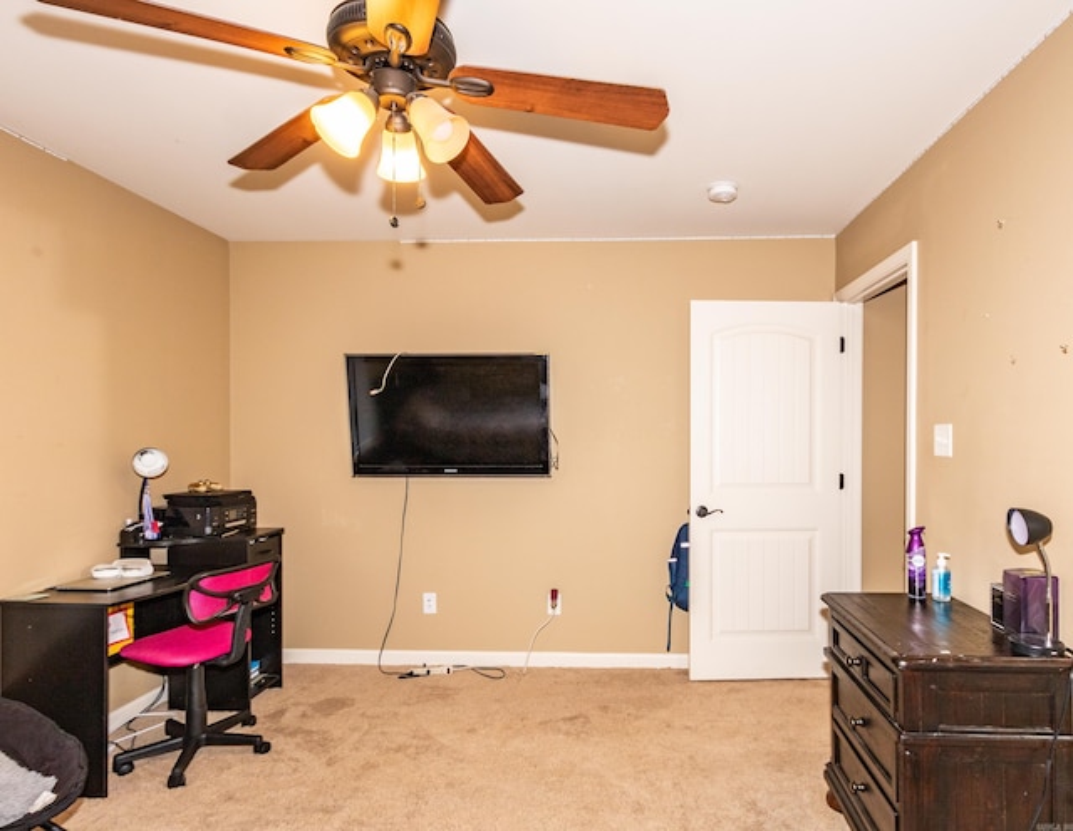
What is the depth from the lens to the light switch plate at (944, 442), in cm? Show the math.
Edges: (943, 423), (943, 457)
Real size across the view ≈ 12.9 cm
Size in the image = 457 - 423 = 34 px
Focal length ≈ 660 px
Distance from the camera = focal length × real size / size in the image = 660 × 12.9 / 34 = 250.4 cm
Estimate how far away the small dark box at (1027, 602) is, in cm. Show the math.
Edges: (1031, 568), (1031, 635)
Real size across the view ≈ 18.3 cm
Size in the image = 635 - 568 = 67 px
Distance from the camera = focal length × real size / size in the image = 660 × 18.3 / 67 = 180.3 cm
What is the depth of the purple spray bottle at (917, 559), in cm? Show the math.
Edges: (915, 525), (919, 601)
Real size across the view ≈ 26.8 cm
Size in the image = √((919 - 915)² + (601 - 525)²) = 76 px
Distance from the camera = focal length × real size / size in the image = 660 × 26.8 / 76 = 232.7 cm
